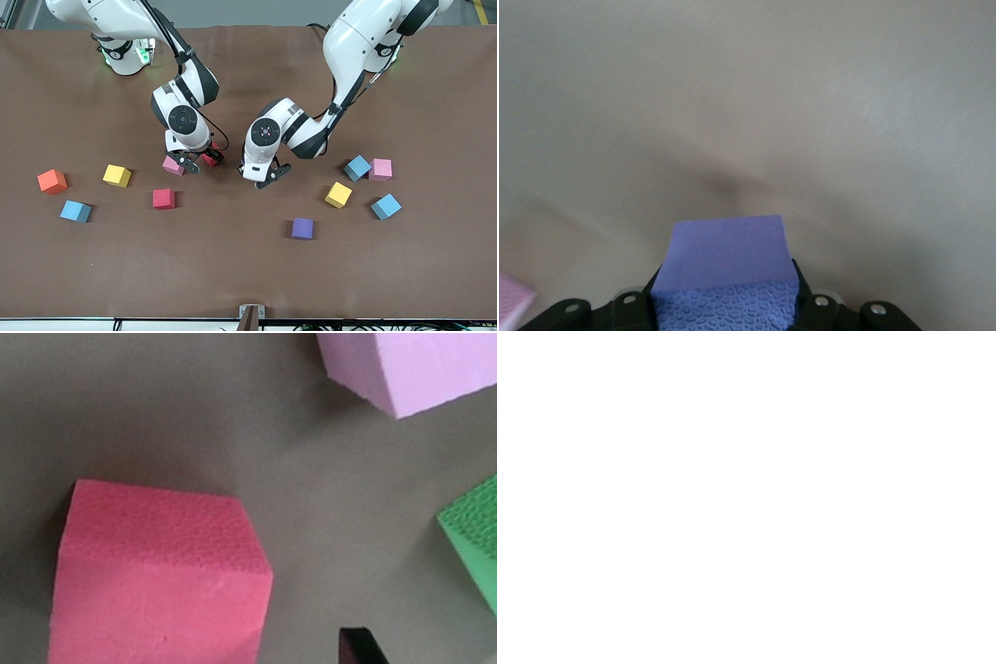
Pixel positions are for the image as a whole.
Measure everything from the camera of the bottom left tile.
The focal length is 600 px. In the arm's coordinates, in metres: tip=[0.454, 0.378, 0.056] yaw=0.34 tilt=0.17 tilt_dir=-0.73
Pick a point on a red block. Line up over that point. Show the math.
Red block: pixel (152, 614)
Going straight down, the gripper lands at: (163, 640)
Gap right in the picture ≈ -0.003 m
Gap up in the picture ≈ 0.010 m
Picture right, in the arm's axes = (cos(yaw), sin(yaw)) = (cos(0.34), sin(0.34)) = (0.943, 0.333)
Picture up, in the arm's axes = (-sin(yaw), cos(yaw)) = (-0.333, 0.943)
Move = gap right × picture right + gap up × picture up = -0.003 × (0.943, 0.333) + 0.010 × (-0.333, 0.943) = (-0.006, 0.008) m
New position = tip + move = (0.454, 0.378) + (-0.006, 0.008) = (0.448, 0.386) m
Length of the move = √((-0.006)² + 0.008²) = 0.010 m
Lined up already (within 0.02 m)? 0.010 < 0.02, so yes
